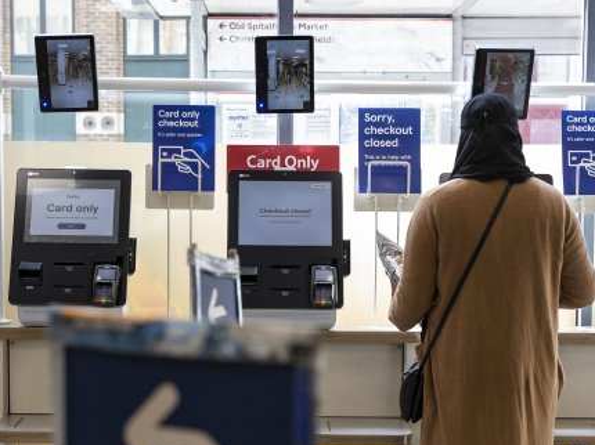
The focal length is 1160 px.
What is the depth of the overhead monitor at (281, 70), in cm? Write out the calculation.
Opposite edges: (284, 35), (284, 114)
Real span ≈ 30.1 cm
Apparent span = 114 − 35 = 79 px
Distance = focal length × real span / apparent span = 1160 × 30.1 / 79 = 442.0 cm
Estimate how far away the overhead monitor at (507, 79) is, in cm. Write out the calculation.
Opposite edges: (520, 48), (520, 119)
Real span ≈ 27.0 cm
Apparent span = 119 − 48 = 71 px
Distance = focal length × real span / apparent span = 1160 × 27.0 / 71 = 441.1 cm
